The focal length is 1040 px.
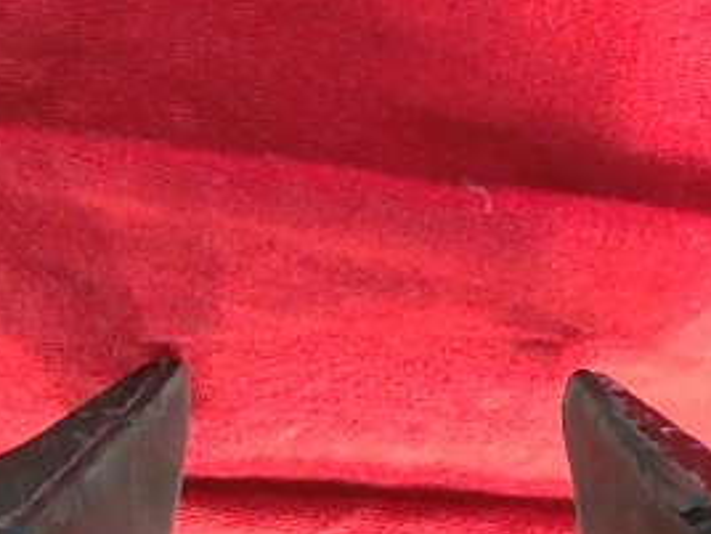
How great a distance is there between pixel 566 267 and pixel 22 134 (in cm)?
7.2

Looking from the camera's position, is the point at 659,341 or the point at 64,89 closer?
the point at 64,89

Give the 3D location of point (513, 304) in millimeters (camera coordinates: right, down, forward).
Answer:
(22, 5, 144)

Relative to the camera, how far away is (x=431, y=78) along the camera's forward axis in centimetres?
12.4

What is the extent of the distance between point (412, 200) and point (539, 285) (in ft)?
0.078

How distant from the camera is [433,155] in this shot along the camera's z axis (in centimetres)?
13.0

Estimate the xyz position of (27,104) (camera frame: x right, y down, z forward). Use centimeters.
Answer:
(-3.7, -1.9, 11.9)

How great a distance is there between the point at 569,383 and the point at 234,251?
56 millimetres

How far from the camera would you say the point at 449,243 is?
13.5 centimetres

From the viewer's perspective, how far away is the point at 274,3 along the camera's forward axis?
0.379ft

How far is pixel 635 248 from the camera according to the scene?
0.460 ft

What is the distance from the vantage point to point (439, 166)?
0.431ft

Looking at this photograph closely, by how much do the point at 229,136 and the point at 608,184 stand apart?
0.165ft

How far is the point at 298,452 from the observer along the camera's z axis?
0.161 metres

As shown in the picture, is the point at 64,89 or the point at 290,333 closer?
the point at 64,89

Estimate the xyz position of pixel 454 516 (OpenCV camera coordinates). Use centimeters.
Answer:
(1.6, 4.1, 17.0)

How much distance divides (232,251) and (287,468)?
4.4 centimetres

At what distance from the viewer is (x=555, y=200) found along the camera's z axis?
135 mm

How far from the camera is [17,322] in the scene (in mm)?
138

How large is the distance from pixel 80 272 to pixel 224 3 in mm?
41

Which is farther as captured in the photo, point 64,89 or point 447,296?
point 447,296
